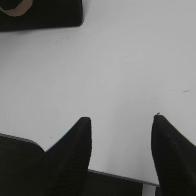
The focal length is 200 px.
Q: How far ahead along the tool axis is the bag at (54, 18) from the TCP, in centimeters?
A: Still 30.4 cm.
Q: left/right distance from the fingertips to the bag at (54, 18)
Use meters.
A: Probably 0.121 m to the left.
